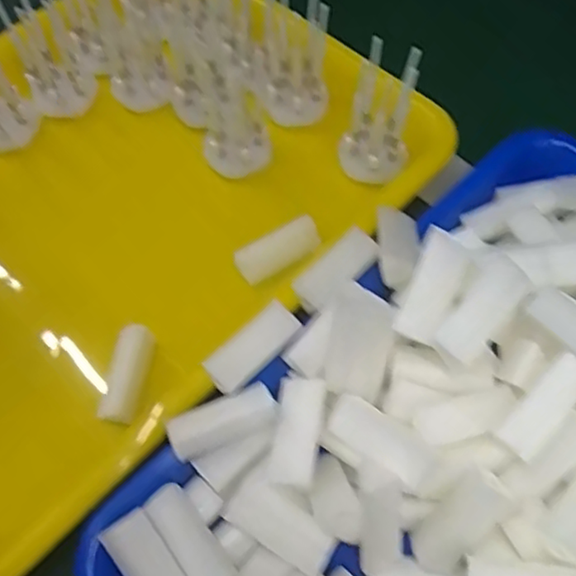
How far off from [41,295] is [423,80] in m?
0.339

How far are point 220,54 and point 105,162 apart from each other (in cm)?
9.7

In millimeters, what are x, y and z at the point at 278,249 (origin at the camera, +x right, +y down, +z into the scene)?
(-5, -20, 331)

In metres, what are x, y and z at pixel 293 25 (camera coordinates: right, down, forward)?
(0.003, -0.144, 0.345)

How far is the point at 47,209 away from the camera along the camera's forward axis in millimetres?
385

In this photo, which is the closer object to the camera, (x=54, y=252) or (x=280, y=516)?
(x=280, y=516)

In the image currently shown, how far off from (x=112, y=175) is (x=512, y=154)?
23.8 cm

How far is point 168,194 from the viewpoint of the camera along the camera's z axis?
41.1 cm

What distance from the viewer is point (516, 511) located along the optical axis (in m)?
0.249

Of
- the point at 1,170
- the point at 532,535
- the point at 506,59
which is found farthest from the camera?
the point at 506,59

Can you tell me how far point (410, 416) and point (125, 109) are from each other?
247mm

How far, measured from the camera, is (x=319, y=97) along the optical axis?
1.212 feet

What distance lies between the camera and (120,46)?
368 millimetres

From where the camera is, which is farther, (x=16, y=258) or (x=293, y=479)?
(x=16, y=258)

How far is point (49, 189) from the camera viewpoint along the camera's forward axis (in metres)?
0.381

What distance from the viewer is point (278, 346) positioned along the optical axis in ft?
0.924

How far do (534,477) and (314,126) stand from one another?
0.762 feet

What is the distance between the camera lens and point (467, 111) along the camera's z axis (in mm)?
514

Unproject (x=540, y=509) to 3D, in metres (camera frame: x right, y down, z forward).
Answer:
(0.101, 0.089, 0.250)

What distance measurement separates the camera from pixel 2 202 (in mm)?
369

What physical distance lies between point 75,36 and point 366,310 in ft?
0.841

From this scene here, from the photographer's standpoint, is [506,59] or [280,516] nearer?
[280,516]

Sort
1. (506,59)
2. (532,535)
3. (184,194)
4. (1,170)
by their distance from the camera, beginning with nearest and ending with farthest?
(532,535) < (1,170) < (184,194) < (506,59)
